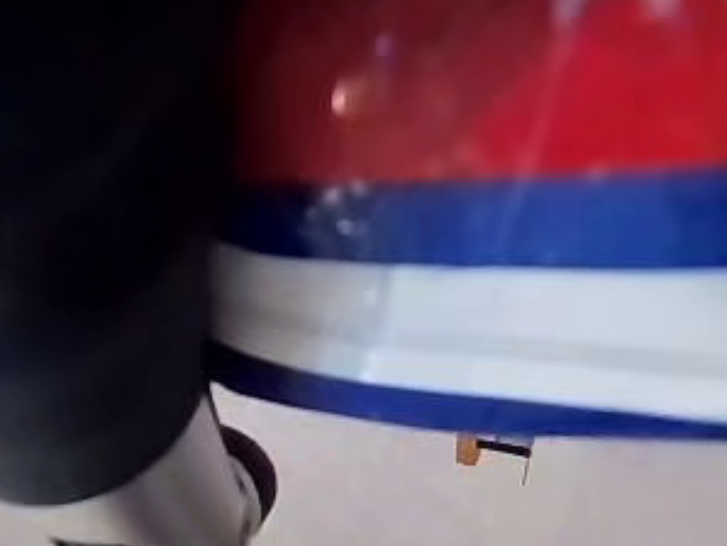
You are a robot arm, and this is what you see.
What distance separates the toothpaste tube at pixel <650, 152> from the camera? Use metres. 0.060
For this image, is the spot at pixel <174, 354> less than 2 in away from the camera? nope
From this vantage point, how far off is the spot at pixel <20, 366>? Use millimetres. 59
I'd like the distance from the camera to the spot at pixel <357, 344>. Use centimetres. 7.2
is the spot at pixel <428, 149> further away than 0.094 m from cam nope
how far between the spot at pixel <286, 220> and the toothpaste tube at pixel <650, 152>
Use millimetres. 29
